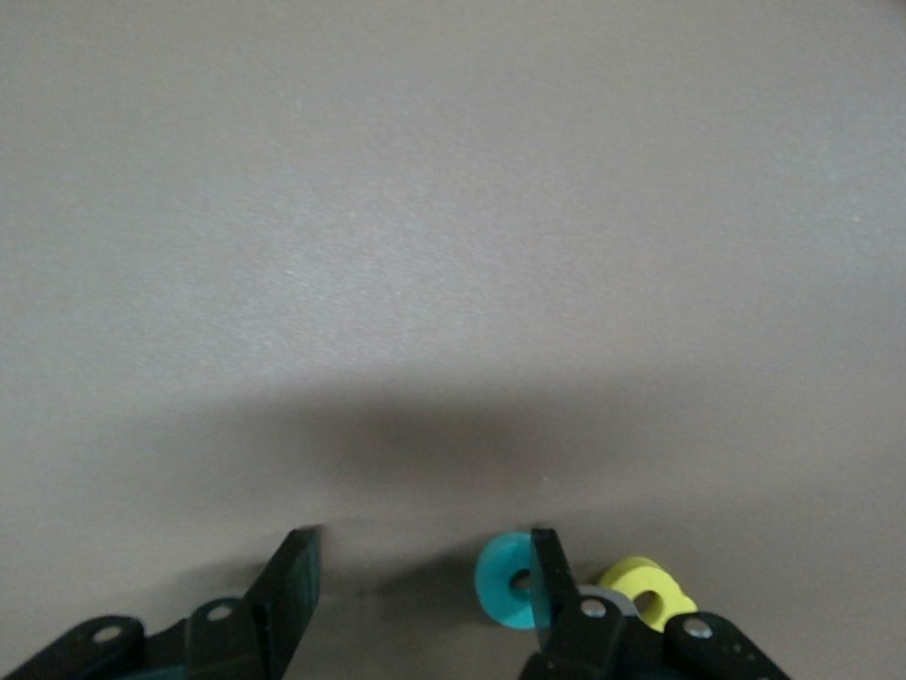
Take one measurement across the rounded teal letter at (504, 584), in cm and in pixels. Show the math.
Real size ≈ 2.5 cm
Edges: (503, 534), (505, 625)
Size in pixels = √((505 − 503)² + (625 − 534)²) = 91 px
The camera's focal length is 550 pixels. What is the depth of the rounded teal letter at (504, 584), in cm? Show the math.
Distance from the camera = focal length × real size / size in pixels = 550 × 2.5 / 91 = 15.1 cm
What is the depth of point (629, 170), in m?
0.168
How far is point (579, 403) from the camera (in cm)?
16.5
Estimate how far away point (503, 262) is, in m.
0.163
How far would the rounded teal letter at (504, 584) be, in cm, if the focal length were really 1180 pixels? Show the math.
Distance from the camera = focal length × real size / size in pixels = 1180 × 2.5 / 91 = 32.4 cm
